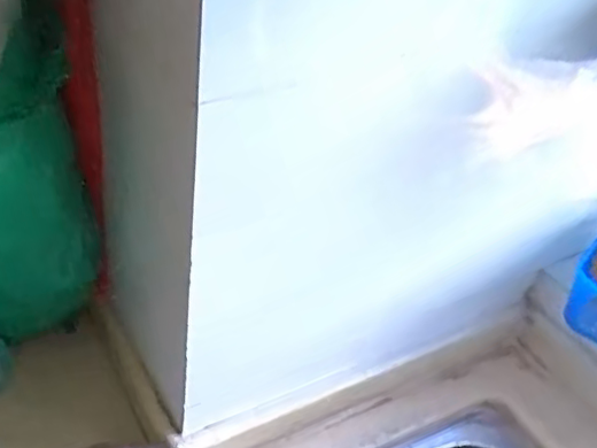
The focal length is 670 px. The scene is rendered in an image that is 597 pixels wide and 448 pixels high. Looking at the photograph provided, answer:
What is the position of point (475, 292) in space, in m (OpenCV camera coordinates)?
(0.172, 0.069, 0.717)

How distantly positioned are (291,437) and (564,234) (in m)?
0.35

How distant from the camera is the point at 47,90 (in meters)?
0.44

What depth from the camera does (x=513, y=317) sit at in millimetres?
758

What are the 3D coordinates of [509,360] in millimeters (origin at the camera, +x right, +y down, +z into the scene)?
(227, 151, 798)

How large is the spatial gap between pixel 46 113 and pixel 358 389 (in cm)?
42.8

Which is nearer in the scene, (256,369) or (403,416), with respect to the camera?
(256,369)

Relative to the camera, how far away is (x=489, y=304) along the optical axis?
73.5 centimetres

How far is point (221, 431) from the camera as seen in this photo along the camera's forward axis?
1.974 ft

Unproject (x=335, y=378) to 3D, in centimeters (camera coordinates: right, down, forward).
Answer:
(3.3, 14.7, 65.3)

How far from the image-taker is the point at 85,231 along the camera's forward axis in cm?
58.3

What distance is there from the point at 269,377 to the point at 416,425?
0.18 metres

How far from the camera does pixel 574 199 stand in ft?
2.45

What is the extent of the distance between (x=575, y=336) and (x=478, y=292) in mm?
101

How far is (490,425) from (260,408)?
273mm

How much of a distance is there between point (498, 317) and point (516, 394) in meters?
0.10

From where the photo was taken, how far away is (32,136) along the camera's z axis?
44.9 centimetres

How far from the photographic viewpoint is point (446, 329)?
2.342ft

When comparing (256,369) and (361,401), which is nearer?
(256,369)

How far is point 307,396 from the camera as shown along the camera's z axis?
639 mm

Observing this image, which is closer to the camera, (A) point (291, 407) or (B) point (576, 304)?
(A) point (291, 407)
